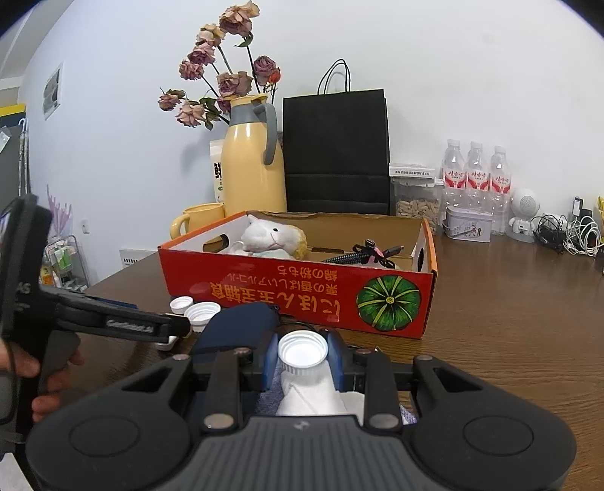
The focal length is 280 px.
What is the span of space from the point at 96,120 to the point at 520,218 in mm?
1731

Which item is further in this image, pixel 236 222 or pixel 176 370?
pixel 236 222

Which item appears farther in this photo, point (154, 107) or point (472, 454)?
point (154, 107)

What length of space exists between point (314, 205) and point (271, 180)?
0.145 m

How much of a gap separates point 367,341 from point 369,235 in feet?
0.784

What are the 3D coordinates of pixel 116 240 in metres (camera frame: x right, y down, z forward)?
(-0.938, -0.159, 1.179)

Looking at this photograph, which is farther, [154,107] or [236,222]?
[154,107]

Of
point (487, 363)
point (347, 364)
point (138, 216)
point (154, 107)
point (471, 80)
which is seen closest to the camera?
point (347, 364)

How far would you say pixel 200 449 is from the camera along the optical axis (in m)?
0.045

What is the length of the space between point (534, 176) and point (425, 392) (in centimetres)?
77.9

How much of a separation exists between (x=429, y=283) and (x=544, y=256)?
0.466 meters

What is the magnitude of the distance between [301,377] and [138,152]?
46.75 inches

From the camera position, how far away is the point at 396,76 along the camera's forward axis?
1.834 feet

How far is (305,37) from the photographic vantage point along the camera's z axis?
582 mm

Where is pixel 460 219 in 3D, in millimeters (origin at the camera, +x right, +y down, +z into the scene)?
(338, -114, 527)

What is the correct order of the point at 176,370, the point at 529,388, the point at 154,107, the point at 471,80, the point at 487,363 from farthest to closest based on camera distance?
the point at 154,107 → the point at 471,80 → the point at 487,363 → the point at 529,388 → the point at 176,370

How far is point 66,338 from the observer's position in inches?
5.20

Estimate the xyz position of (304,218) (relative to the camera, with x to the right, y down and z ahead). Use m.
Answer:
(0.003, -0.093, 0.483)

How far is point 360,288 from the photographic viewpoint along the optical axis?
0.812ft

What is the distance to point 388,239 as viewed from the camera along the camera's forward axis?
44.3 cm

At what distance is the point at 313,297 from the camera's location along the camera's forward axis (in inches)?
10.62

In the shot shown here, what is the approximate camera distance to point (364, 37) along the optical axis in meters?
0.536

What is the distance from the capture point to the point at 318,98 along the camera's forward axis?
1.860ft
